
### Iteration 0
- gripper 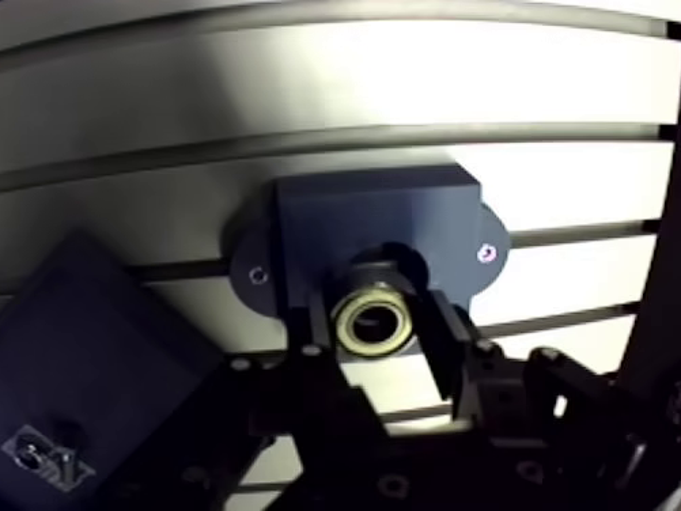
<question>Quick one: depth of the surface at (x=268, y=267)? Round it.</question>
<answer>20cm.</answer>
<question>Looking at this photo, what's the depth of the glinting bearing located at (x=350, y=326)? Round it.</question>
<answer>18cm.</answer>
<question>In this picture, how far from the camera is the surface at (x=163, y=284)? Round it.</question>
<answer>21cm.</answer>
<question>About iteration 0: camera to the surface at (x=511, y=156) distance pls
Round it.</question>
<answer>21cm.</answer>
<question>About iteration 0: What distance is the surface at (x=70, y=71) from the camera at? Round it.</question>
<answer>17cm.</answer>

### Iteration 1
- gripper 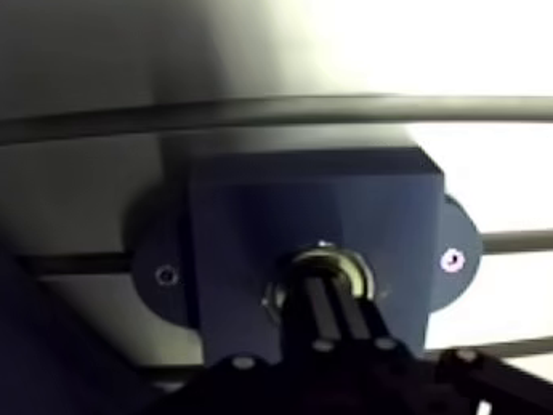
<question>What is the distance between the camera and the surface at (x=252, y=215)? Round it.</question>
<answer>17cm.</answer>
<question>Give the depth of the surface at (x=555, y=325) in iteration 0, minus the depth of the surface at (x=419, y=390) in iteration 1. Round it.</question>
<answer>15cm.</answer>
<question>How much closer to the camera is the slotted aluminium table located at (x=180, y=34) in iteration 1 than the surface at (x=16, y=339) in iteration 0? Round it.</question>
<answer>3cm.</answer>
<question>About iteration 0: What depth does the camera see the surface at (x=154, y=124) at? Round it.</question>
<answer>18cm.</answer>
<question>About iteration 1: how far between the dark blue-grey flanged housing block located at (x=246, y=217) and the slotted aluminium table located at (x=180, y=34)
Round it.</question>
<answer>6cm.</answer>
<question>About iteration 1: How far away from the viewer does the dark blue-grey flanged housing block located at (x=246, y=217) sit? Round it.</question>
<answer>17cm.</answer>
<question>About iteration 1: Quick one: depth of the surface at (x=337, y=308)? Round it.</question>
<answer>16cm.</answer>
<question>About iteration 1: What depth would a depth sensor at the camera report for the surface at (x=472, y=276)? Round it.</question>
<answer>21cm.</answer>
